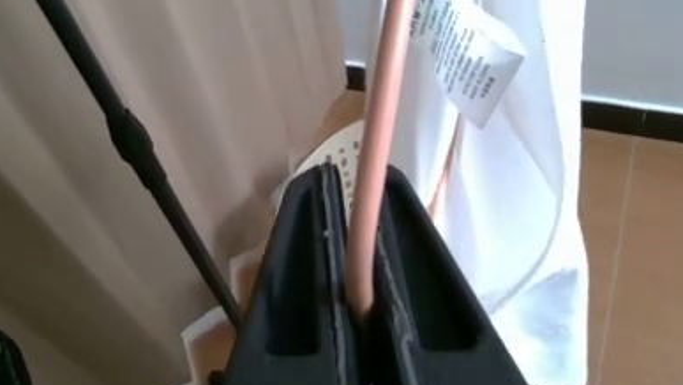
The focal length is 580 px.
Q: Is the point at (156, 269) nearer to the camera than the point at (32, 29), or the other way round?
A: The point at (32, 29).
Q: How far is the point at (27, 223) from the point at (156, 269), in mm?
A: 311 mm.
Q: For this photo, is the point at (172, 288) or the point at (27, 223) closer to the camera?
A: The point at (27, 223).
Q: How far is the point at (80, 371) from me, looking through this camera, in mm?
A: 898 mm.
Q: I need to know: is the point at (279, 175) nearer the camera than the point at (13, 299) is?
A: No.
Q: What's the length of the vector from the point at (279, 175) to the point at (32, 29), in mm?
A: 776 mm.
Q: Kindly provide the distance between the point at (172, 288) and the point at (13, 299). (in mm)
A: 355 mm.
